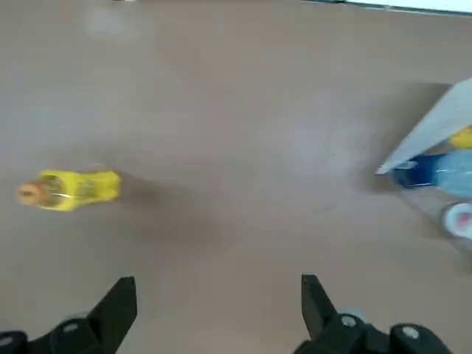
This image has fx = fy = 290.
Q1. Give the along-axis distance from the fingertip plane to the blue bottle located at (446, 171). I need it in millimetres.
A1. 265mm.

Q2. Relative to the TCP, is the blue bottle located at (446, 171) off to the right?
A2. Yes.

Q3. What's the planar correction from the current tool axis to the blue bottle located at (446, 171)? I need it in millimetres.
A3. Right: 314mm, up: 34mm.

